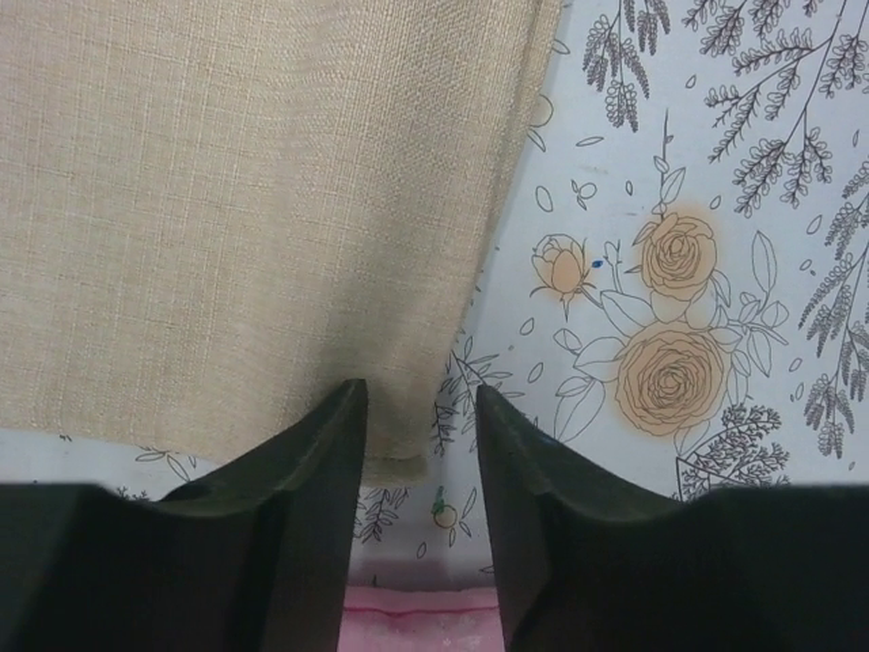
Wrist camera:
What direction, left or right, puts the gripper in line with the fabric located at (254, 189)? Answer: With the gripper as reference, the fabric located at (254, 189) sits to the left.
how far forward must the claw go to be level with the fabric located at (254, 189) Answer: For the fingertips to be even with the fabric located at (254, 189), the arm must advance 4.5 cm.
